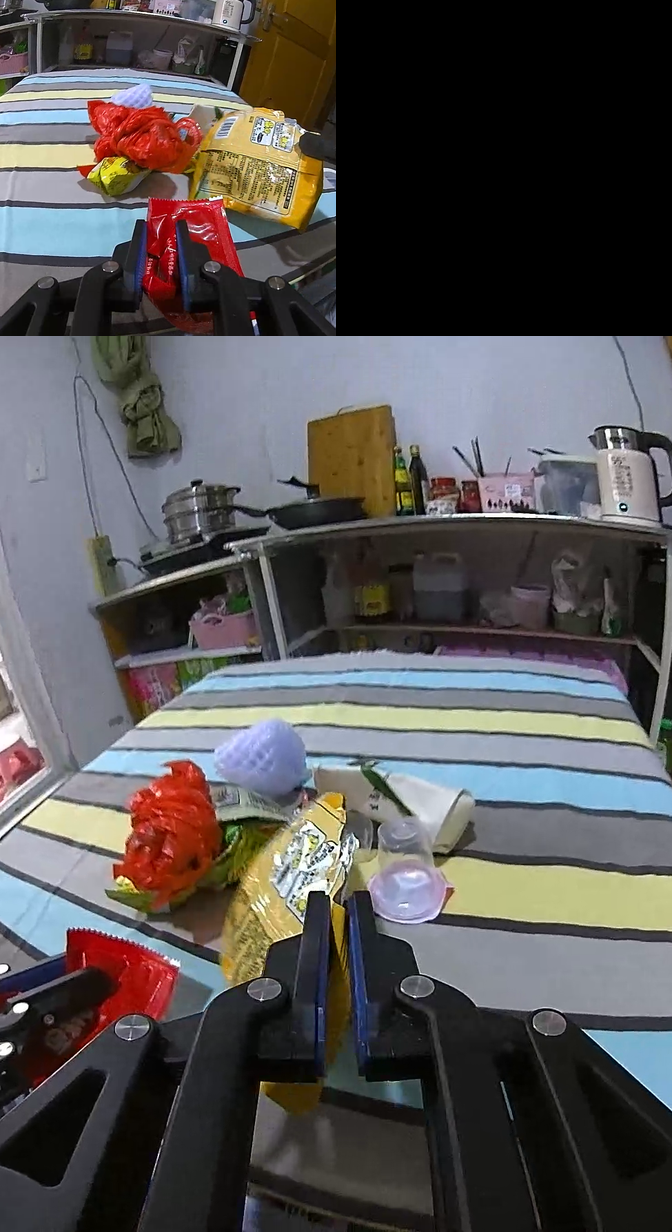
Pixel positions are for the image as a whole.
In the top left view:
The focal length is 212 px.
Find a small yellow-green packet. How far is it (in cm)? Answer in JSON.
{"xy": [116, 176], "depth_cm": 16.2}
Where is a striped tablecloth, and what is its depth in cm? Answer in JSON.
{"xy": [10, 151], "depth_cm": 20.5}
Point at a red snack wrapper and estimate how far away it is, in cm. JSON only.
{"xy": [206, 226], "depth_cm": 12.9}
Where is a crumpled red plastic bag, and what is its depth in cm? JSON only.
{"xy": [144, 137], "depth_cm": 15.6}
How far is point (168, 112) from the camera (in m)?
0.356
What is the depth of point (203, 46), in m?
1.222
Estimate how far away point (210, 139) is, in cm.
19.0
